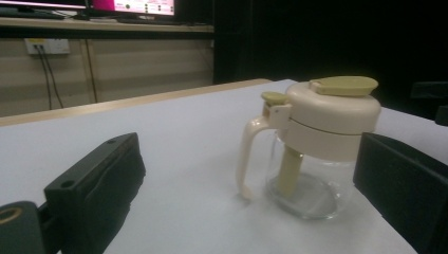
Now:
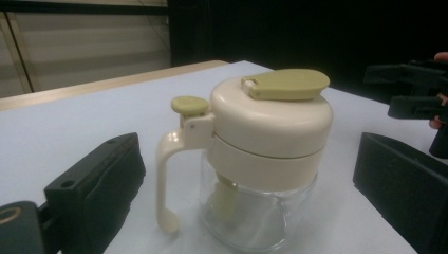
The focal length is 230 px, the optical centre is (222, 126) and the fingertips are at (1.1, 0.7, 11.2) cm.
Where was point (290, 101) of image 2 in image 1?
[347, 96]
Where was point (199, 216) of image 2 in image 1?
[265, 191]
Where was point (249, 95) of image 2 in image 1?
[316, 92]
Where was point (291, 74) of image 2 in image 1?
[347, 79]
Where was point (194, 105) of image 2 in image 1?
[277, 97]
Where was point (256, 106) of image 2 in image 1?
[322, 98]
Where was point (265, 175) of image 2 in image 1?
[328, 146]
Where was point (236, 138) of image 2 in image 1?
[308, 119]
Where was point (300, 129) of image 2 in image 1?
[356, 114]
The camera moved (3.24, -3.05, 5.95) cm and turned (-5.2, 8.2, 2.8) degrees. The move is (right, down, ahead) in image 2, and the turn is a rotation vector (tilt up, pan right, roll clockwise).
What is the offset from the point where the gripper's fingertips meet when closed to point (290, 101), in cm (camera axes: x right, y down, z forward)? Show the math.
Same point in image 1: (347, 96)
Lens distortion: small
With the camera's turn undone = (347, 96) rotated by (5.2, -8.2, -2.8) degrees = (307, 72)
Parallax in y = 72 - 101 = -29 px
Pixels from centre = 72 - 126 = -54 px
Depth = (focal length × move down - pixels from centre × move ahead) / parallax = (230 × (-3.05) - (-54) × 5.95) / (-29) = (-701.5 - (-321.3)) / (-29) = -380.2 / (-29) = 13.1 cm
Right of the camera = (x - centre x) × depth / focal length = (290 - 222) × 13.1 / 230 = 3.9 cm
Down from the camera = (y - centre y) × depth / focal length = (101 - 126) × 13.1 / 230 = -1.4 cm
Offset = (right, down, depth) - fingertips = (3.9, -1.4, 13.1) - (1.1, 0.7, 11.2) = (2.8, -2.1, 1.9) cm
Between the fingers? no
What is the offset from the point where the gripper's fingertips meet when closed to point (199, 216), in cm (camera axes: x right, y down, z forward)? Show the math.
Same point in image 1: (265, 191)
Lens distortion: small
With the camera's turn undone = (265, 191) rotated by (5.2, -8.2, -2.8) degrees = (234, 167)
Parallax in y = 167 - 216 = -49 px
Pixels from centre = 167 - 126 = 41 px
Depth = (focal length × move down - pixels from centre × move ahead) / parallax = (230 × (-3.05) - 41 × 5.95) / (-49) = (-701.5 - 243.95) / (-49) = -945.45 / (-49) = 19.3 cm
Right of the camera = (x - centre x) × depth / focal length = (199 - 222) × 19.3 / 230 = -1.9 cm
Down from the camera = (y - centre y) × depth / focal length = (216 - 126) × 19.3 / 230 = 7.6 cm
Offset = (right, down, depth) - fingertips = (-1.9, 7.6, 19.3) - (1.1, 0.7, 11.2) = (-3.0, 6.9, 8.1) cm
Between the fingers? no
